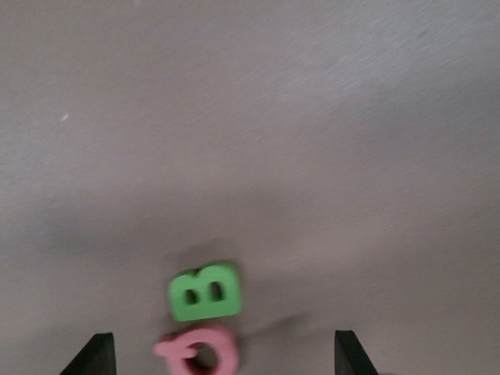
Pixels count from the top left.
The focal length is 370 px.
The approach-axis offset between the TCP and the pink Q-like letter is 11 millimetres.
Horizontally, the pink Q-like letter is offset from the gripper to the left.
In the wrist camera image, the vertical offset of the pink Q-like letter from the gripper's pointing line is 11 millimetres down.
